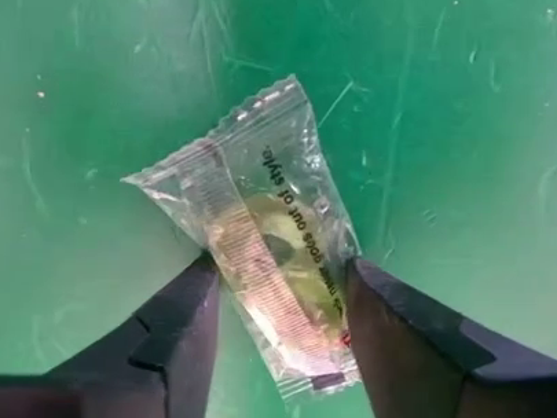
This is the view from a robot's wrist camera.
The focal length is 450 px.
quick q: point (222, 11) under 10 centimetres from the cam? Answer: yes
Of point (439, 128) and point (515, 296), which one is farther from the camera? Answer: point (515, 296)
What's the distance to point (253, 18) from the camera position? Answer: 7.7 centimetres
